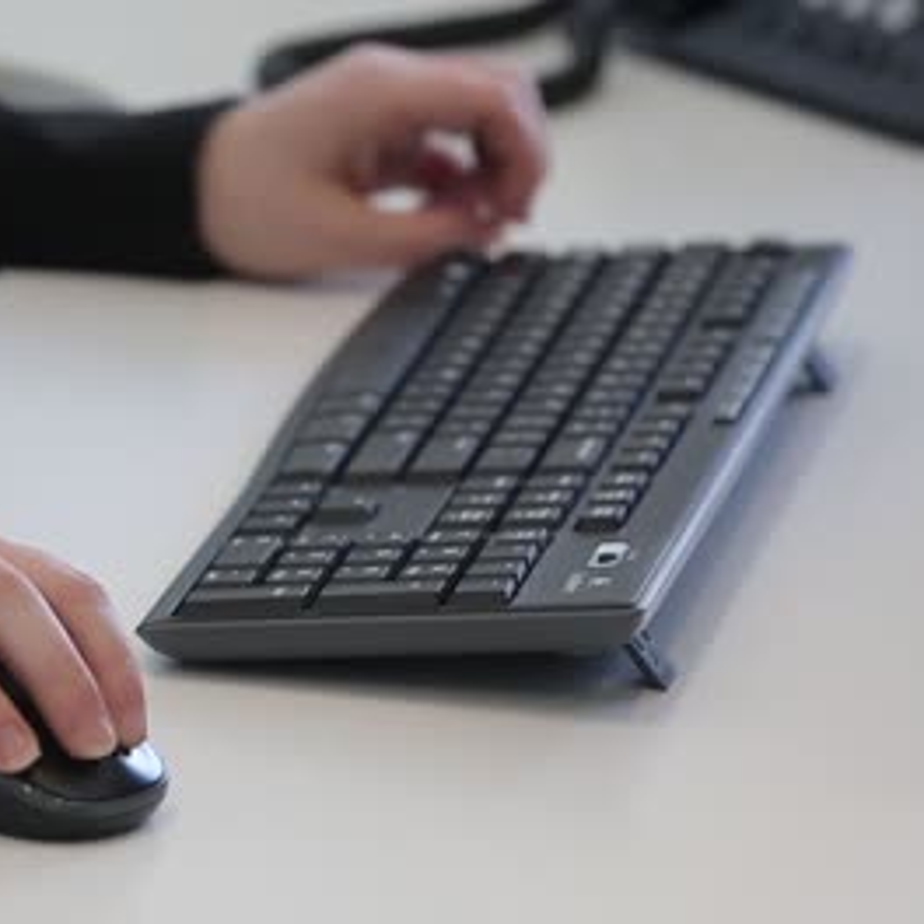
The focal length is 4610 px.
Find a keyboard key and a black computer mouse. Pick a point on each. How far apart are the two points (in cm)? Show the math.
Keyboard key: pixel (246, 603), depth ≈ 140.8 cm
Black computer mouse: pixel (22, 792), depth ≈ 132.1 cm
Gap in the image plane ≈ 8.4 cm
Depth gap = 140.8 - 132.1 = 8.7 cm
Straight-line distance = √(gap in the image plane² + depth gap²) = √(8.4² + 8.7²) = 12.1 cm
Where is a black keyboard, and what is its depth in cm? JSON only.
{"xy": [505, 456], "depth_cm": 149.5}
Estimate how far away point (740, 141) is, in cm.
191.5
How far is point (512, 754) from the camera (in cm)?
135.9
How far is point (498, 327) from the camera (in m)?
1.635
